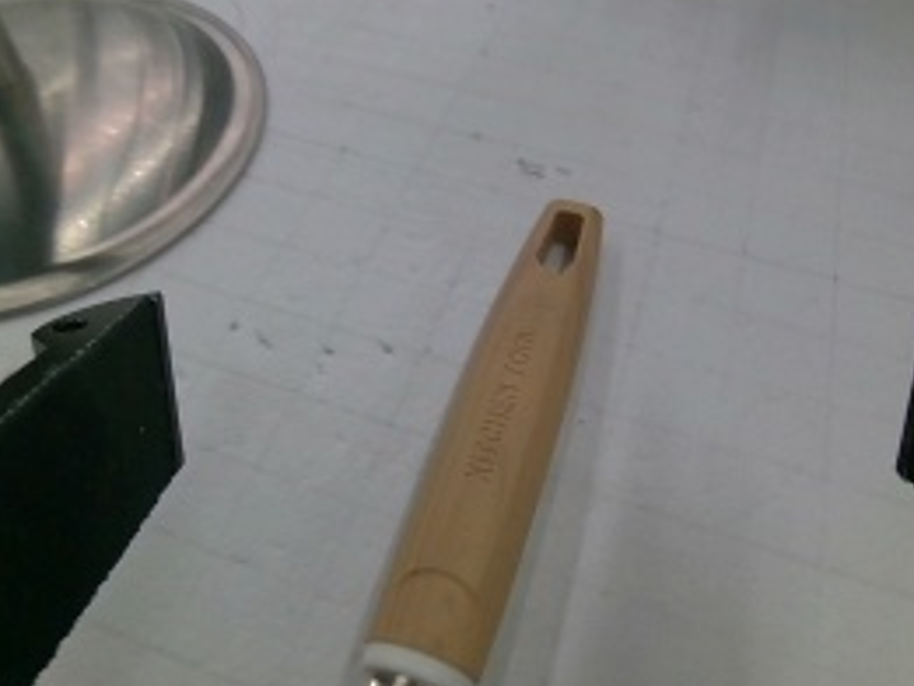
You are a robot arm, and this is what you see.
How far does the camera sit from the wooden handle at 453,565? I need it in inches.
about 5.3 inches

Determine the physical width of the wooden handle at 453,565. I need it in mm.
about 22 millimeters

